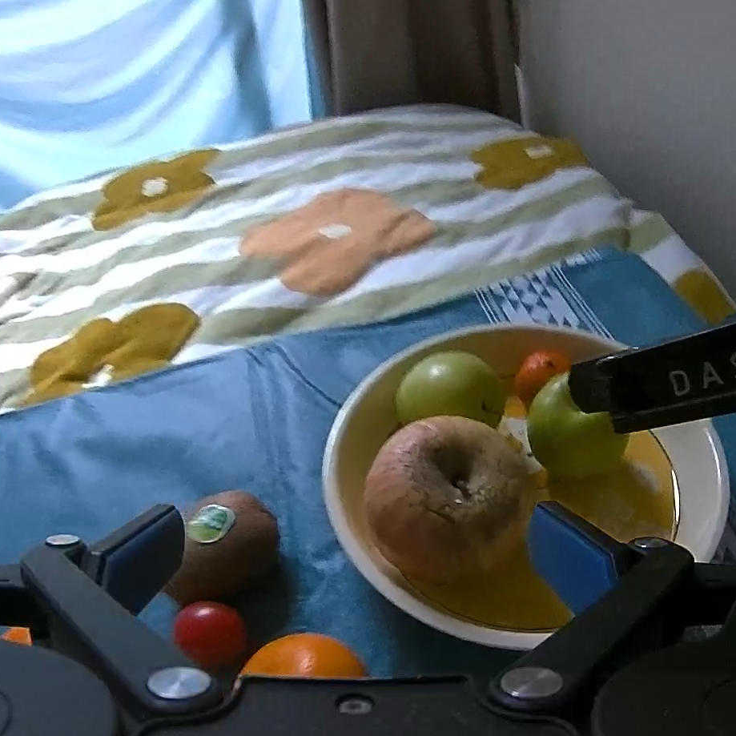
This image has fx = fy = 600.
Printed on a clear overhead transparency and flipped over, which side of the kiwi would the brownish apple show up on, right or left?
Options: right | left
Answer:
left
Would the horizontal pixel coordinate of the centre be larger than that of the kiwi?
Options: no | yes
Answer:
yes
